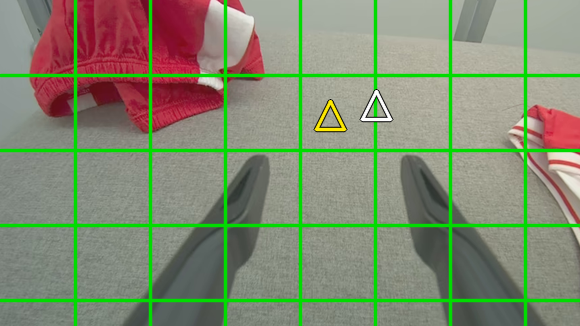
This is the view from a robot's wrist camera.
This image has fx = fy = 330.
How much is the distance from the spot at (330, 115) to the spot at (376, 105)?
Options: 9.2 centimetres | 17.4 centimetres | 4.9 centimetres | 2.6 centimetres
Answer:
4.9 centimetres
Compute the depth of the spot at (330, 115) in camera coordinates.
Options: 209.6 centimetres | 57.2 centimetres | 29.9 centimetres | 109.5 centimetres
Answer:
29.9 centimetres
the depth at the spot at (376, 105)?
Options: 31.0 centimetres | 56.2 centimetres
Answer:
31.0 centimetres
